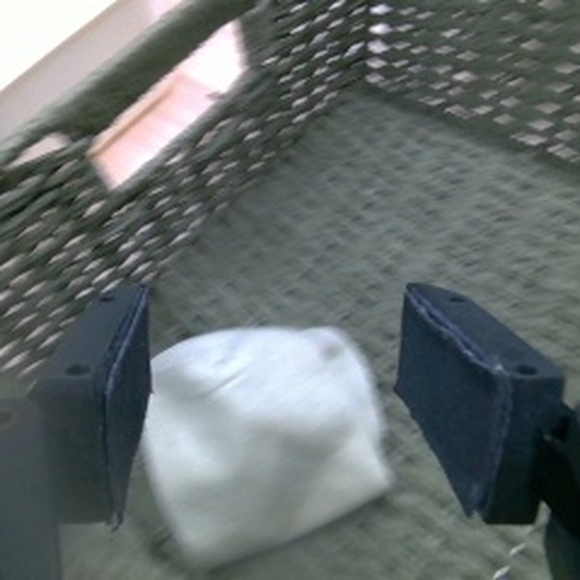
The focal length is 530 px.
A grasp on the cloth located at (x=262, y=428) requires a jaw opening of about 9.0 cm.
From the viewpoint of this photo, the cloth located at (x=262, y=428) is 18.8 cm away.
